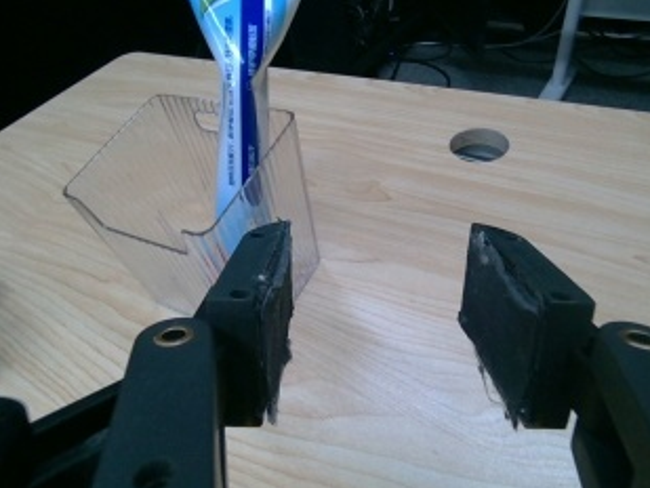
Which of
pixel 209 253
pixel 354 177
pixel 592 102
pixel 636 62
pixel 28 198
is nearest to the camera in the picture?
pixel 209 253

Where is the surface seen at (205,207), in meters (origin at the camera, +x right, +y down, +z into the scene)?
(-0.091, -0.028, 0.353)

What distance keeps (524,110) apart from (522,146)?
0.185ft

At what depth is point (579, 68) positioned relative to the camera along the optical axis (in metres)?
1.689

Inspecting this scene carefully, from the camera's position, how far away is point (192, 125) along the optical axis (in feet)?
0.977

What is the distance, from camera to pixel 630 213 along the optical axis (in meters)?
0.311

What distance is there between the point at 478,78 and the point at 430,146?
1.516 metres

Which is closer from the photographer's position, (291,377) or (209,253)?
(209,253)

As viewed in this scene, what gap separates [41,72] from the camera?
77.1 centimetres

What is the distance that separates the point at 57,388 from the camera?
29.6cm

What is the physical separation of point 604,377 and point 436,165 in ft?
1.099

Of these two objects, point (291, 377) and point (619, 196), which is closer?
point (291, 377)

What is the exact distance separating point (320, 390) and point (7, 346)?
23.1 centimetres

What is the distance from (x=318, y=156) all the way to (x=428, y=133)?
10.3cm

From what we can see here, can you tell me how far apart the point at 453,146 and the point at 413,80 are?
150.5 centimetres

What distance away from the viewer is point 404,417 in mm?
242

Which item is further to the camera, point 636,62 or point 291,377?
point 636,62

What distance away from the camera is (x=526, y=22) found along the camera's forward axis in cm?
190.0

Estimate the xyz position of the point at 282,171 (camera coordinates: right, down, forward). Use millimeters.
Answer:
(-23, -40, 252)

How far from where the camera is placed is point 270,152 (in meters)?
0.236

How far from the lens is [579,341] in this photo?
7.3 centimetres

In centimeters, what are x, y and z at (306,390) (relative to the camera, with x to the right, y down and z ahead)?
(-1.1, 8.4, 26.3)

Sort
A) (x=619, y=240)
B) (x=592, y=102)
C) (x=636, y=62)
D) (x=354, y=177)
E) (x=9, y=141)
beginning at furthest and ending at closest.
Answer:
(x=636, y=62)
(x=592, y=102)
(x=9, y=141)
(x=354, y=177)
(x=619, y=240)
